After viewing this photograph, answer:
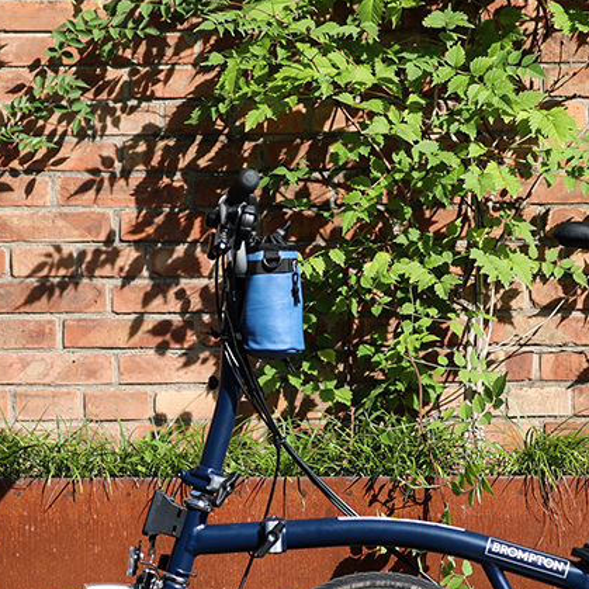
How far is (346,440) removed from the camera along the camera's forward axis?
591 cm

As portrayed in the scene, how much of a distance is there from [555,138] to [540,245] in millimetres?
846

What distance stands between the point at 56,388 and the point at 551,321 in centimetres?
145

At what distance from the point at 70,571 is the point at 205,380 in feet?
3.45

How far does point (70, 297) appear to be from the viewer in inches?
257

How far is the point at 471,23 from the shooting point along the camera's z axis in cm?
635

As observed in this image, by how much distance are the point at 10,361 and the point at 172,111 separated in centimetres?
86

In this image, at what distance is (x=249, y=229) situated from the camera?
16.0ft

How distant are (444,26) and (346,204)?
22.8 inches

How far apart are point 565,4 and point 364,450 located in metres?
1.57

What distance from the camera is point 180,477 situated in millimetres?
5236

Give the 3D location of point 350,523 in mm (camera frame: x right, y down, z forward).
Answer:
(123, 500, 4921)

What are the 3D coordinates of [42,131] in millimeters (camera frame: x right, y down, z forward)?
(-726, -470, 6540)

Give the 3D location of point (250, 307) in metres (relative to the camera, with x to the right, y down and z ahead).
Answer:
(-0.09, 0.03, 4.89)

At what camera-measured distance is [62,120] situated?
6.54 m

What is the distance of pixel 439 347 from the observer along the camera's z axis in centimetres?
649

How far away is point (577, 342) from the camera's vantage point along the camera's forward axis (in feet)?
21.6

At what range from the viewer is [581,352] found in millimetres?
6579
